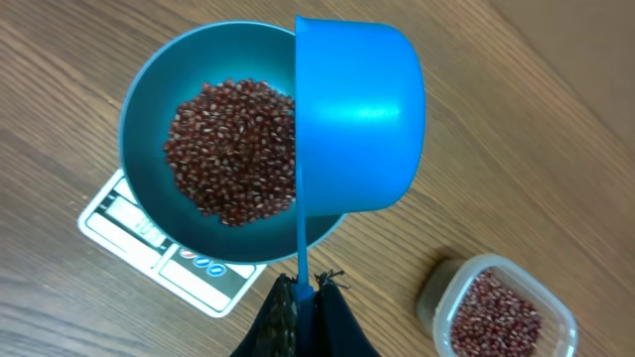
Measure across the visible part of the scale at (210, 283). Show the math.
True size ~ 15.2 cm
Edge pixels: (95, 197), (242, 295)
Apparent size = sqrt((242 - 95)**2 + (295 - 197)**2) = 177 px
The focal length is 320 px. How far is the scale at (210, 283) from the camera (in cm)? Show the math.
Depth = focal length * true size / apparent size = 320 * 15.2 / 177 = 27.5 cm
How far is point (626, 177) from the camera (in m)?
0.461
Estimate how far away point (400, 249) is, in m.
0.361
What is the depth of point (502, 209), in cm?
40.1
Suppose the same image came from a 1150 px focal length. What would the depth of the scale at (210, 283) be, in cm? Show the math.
Depth = focal length * true size / apparent size = 1150 * 15.2 / 177 = 98.8 cm
